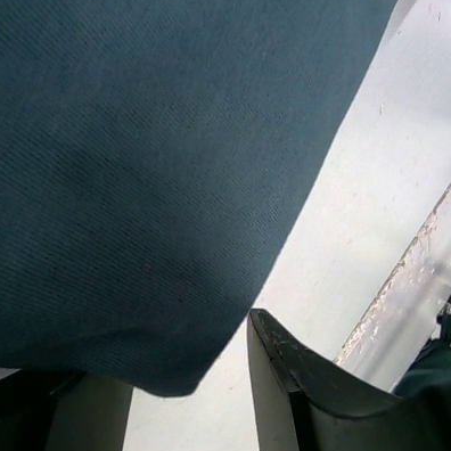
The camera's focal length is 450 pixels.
How far must I translate sideways so my jaws align with the blue fabric at column 85, row 162 in m? Just the number. Positive means left.
Answer: 0.016
